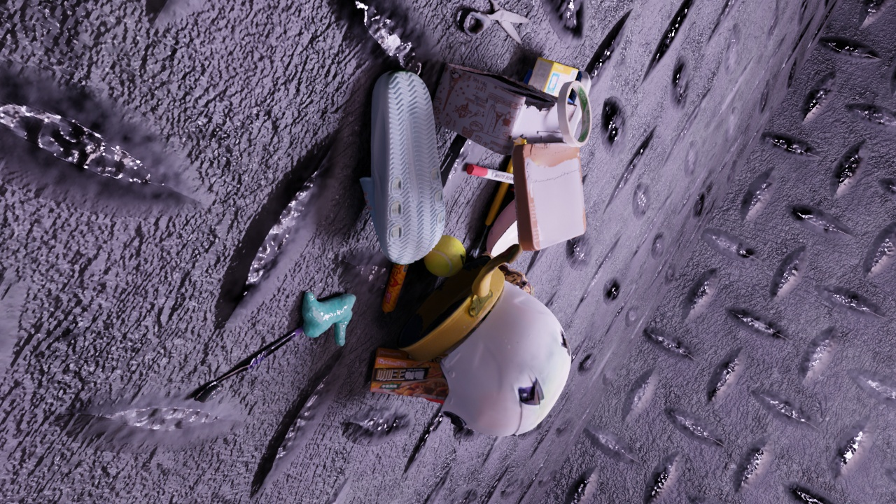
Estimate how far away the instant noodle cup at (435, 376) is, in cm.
112.2
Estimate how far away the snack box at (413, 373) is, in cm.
104.5
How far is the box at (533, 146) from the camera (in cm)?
85.0
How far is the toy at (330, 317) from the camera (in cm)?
85.2
